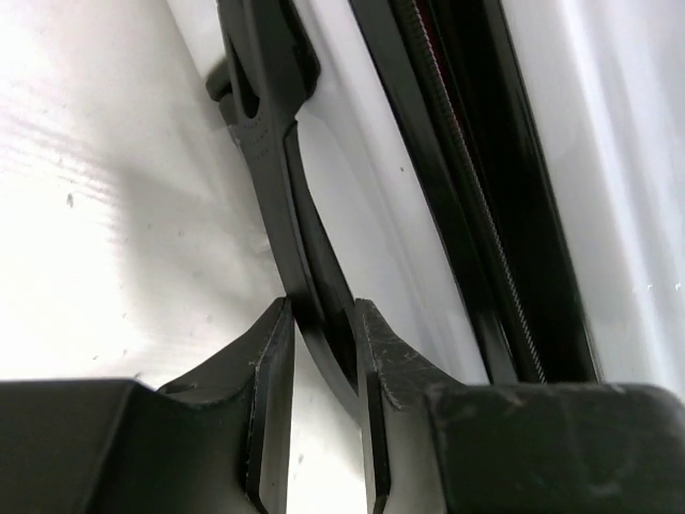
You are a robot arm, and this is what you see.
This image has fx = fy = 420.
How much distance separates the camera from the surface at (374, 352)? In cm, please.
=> Depth: 9.3 cm.
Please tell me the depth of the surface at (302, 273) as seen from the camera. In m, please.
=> Maybe 0.130 m.
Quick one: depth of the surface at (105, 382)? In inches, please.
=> The surface at (105, 382) sits about 1.4 in away.
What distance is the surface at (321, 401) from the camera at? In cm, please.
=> It's 22.5 cm away.
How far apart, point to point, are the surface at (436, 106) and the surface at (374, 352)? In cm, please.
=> Estimated: 6.8 cm.
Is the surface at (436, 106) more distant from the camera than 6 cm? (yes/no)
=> Yes.
